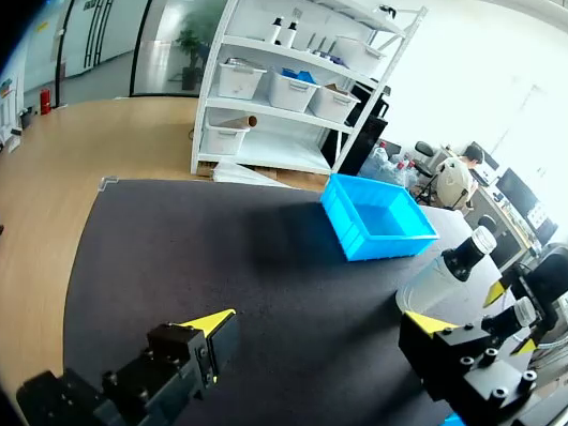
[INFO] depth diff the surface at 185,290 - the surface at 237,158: -1298 mm
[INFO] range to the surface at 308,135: 1979 mm
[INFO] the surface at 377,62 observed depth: 1166 mm
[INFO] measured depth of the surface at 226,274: 296 mm
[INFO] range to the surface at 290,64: 1489 mm
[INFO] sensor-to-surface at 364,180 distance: 464 mm
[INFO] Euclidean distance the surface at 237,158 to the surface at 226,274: 1370 mm
